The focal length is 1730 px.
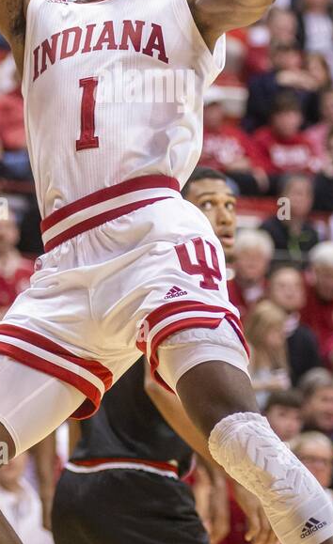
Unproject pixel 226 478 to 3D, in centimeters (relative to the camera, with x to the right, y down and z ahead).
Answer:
(28, 97, 822)

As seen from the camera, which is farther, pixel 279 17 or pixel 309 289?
pixel 279 17

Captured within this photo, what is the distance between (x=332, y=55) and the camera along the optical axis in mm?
14047

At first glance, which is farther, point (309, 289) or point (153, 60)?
point (309, 289)

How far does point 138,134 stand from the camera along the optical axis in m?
5.37

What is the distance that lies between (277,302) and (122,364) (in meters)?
5.35

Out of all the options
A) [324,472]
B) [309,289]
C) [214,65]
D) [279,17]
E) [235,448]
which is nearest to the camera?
[235,448]

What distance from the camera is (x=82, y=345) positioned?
5200 mm

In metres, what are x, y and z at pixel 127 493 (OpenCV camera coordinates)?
(-0.14, 0.81, 6.42)

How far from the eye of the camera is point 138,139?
5.37 metres

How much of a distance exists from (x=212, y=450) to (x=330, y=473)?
13.9 ft

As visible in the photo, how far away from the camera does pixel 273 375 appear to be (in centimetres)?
989

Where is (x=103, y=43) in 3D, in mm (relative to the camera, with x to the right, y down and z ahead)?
(-199, -728, 5480)

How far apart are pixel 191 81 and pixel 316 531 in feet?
4.94

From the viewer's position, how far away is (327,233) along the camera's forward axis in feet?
39.9

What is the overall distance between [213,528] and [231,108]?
20.9ft

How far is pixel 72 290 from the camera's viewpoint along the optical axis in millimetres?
5253

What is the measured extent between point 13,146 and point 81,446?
6096 mm

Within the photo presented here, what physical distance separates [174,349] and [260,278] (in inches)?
230

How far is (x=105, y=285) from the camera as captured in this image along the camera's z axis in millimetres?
5202

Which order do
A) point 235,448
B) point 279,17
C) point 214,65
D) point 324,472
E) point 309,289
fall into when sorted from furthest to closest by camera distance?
point 279,17 → point 309,289 → point 324,472 → point 214,65 → point 235,448

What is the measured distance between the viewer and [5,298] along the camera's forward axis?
33.7 feet

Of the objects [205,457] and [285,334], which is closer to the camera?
[205,457]
